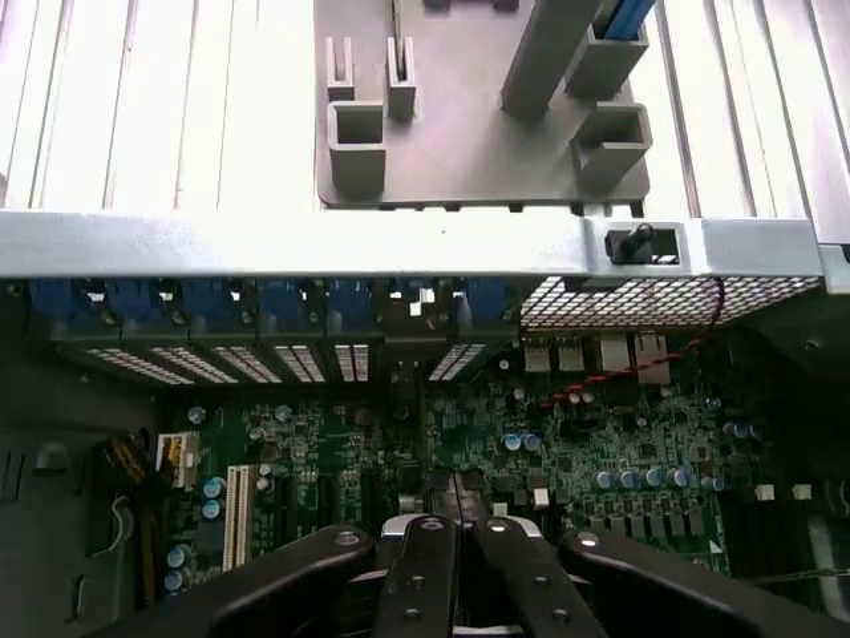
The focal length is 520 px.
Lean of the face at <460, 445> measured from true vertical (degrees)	90 deg
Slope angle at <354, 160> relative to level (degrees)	84 deg
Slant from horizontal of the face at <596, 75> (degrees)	85 deg
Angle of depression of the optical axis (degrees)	74 deg
